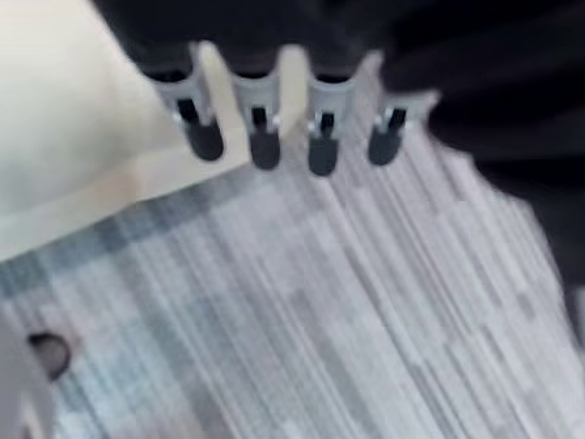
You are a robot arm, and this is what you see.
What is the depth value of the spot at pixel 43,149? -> 269mm
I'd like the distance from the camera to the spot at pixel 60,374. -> 532mm
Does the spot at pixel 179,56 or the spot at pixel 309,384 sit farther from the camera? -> The spot at pixel 309,384
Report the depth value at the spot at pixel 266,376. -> 608mm
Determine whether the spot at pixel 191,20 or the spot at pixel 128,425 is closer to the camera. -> The spot at pixel 191,20
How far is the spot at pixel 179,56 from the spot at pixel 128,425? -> 543mm
